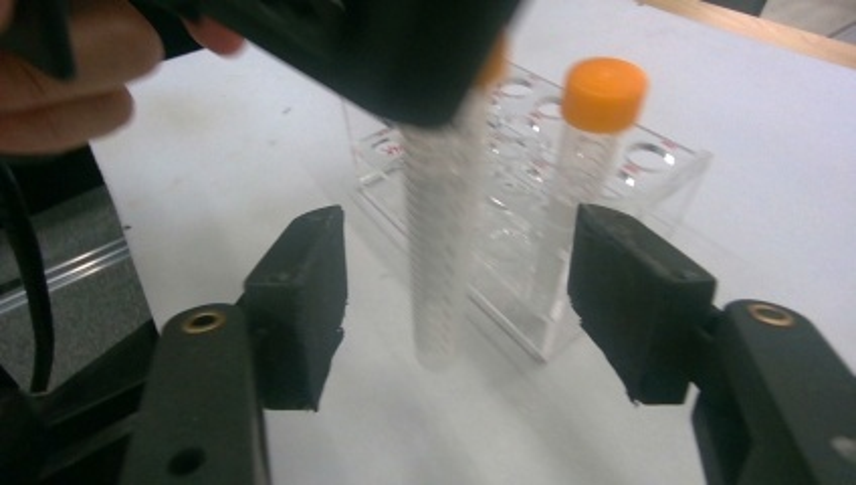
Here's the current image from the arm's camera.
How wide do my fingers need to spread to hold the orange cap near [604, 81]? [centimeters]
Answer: 1.8 cm.
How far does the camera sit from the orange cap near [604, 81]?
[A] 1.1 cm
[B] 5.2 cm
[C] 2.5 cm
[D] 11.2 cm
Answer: [D] 11.2 cm
